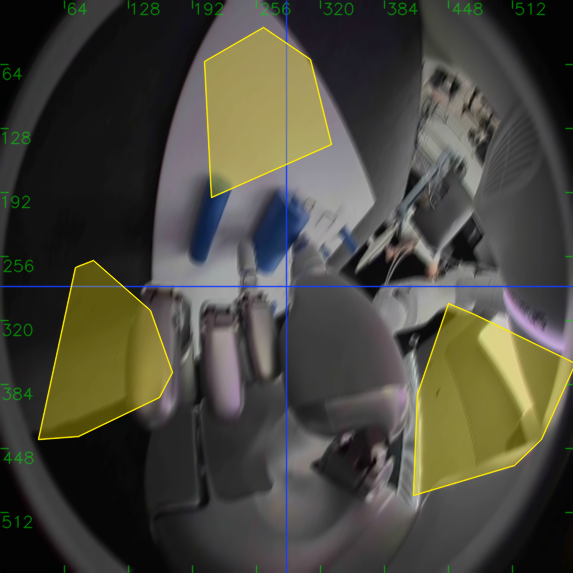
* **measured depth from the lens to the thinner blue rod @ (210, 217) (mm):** 83
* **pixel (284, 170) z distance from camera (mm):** 109
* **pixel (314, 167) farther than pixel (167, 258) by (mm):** 26
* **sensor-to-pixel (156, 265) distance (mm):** 95
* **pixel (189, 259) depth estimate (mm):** 114
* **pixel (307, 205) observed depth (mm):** 140
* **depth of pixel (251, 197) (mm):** 111
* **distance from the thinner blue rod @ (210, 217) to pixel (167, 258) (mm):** 47
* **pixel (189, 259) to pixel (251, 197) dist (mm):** 62
